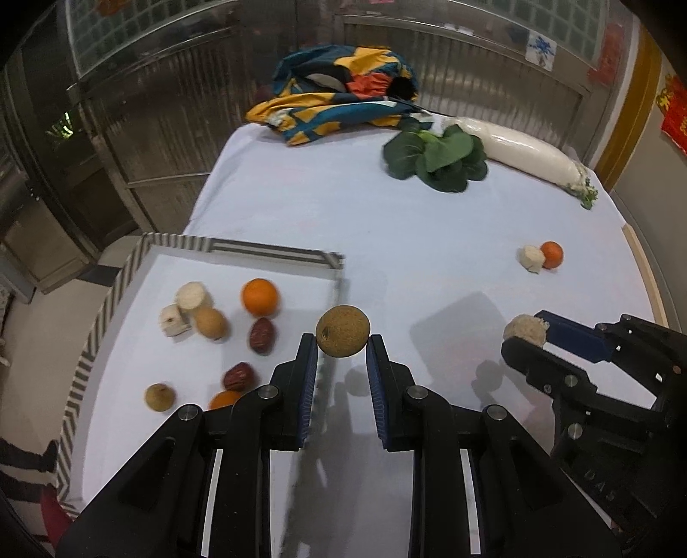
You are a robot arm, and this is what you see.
i need the depth for the white radish at (528, 150)
Answer in meters. Return JSON. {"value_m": 0.321}
i need the depth for the striped tray at (275, 253)
Answer in meters. Return JSON. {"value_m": 0.224}
i need the depth for the orange at (551, 255)
Answer in meters. Return JSON. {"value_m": 0.230}
i need the depth for the longan at (342, 329)
Answer in meters. Return JSON. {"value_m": 0.114}
i need the depth for the pale chunk at (530, 259)
Answer in meters. Return JSON. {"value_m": 0.237}
i need the depth for the surface at (325, 169)
Answer in meters. Return JSON. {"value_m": 0.340}
If you measured straight from the patterned cloth at (339, 103) to the striped tray at (275, 253) with a ruler, what would you get, in meters? Return JSON. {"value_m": 0.303}
Where along the depth axis is the patterned cloth at (339, 103), counting from the camera, in meters? Return JSON. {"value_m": 0.362}
